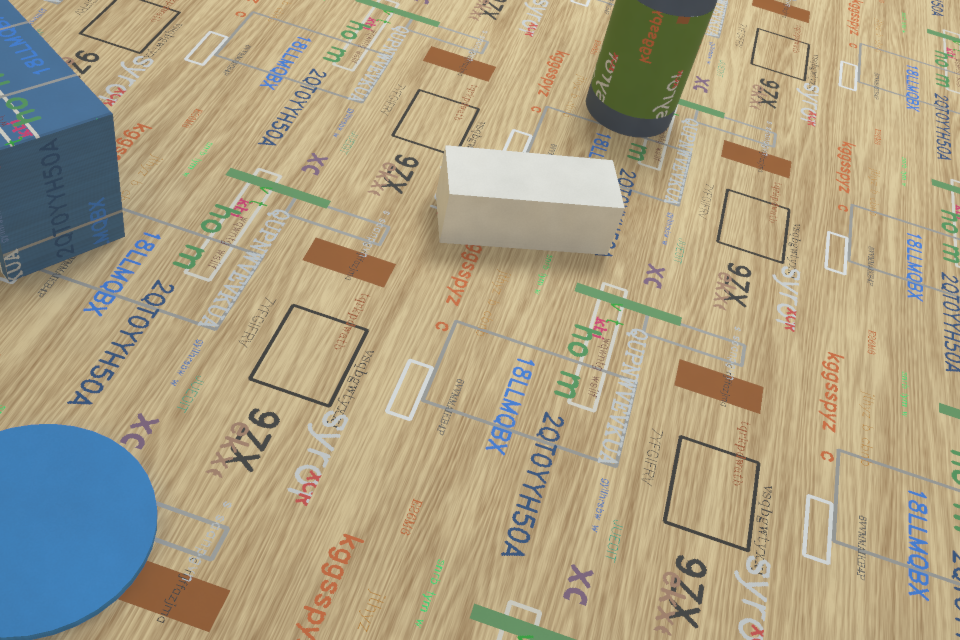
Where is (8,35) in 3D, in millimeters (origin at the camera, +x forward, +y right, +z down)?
(505, -226, -136)

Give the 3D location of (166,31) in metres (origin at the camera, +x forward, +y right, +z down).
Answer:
(0.662, -0.197, -0.181)

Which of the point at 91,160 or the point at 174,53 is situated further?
the point at 174,53

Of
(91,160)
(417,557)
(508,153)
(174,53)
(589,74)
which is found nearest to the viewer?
(417,557)

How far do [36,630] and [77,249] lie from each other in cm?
20.1

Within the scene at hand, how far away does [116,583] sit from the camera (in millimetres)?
412

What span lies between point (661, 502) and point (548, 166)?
0.652 ft

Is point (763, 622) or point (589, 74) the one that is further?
point (589, 74)

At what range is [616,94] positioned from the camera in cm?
65.7

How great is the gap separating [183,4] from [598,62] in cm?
27.1

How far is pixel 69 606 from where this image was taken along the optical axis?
0.403 meters

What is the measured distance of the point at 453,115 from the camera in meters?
0.656

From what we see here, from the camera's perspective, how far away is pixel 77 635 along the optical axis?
400 mm

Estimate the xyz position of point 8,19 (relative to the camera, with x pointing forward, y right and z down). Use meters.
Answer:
(0.513, -0.229, -0.146)

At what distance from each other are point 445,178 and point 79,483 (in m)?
0.245

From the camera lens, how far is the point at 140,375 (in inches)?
19.08

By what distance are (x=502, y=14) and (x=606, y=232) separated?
0.783ft

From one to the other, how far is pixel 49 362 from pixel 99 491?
7.8cm

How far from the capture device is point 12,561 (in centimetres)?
41.1

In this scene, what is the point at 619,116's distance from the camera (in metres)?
0.665

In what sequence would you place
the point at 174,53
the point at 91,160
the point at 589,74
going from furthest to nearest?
the point at 589,74
the point at 174,53
the point at 91,160

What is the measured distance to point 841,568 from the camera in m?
0.482

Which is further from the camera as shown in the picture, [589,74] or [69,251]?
[589,74]
